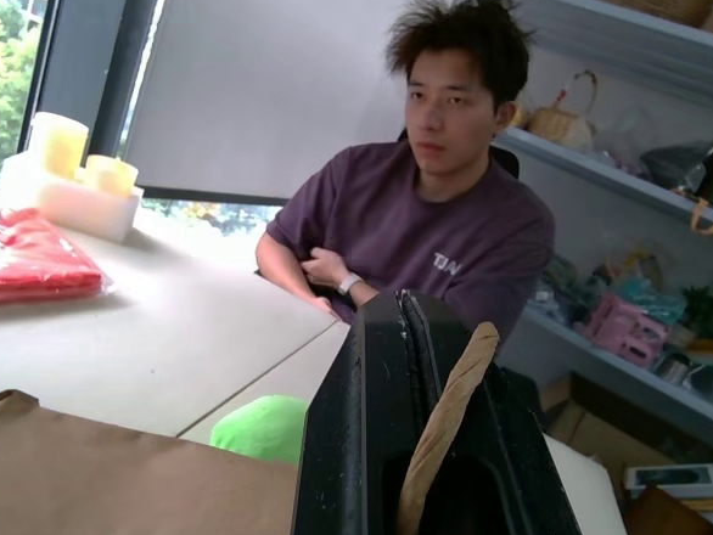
* **pixel x=215, y=389 z distance from camera:** 40.8 cm
* **pixel x=61, y=260 or pixel x=213, y=452 in front:** pixel x=213, y=452
* **line length pixel x=50, y=527 to pixel x=213, y=452:** 9.5 cm
* **pixel x=391, y=389 depth estimate:** 6.4 cm
* **distance camera to pixel x=112, y=406:** 33.8 cm
* **estimated depth of pixel x=119, y=450:** 26.7 cm
* **pixel x=50, y=527 distance from lens:** 21.3 cm
